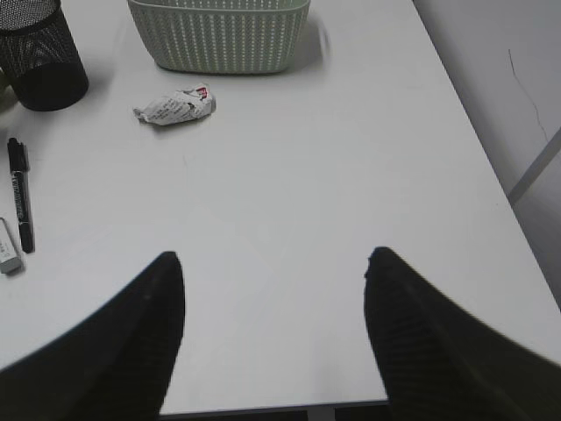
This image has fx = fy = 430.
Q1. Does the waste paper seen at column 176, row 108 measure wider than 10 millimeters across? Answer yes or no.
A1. yes

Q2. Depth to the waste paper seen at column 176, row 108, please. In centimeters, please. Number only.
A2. 44.6

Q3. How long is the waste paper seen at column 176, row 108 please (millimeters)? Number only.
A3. 84

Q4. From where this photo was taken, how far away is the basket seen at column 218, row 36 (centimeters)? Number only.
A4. 46.4

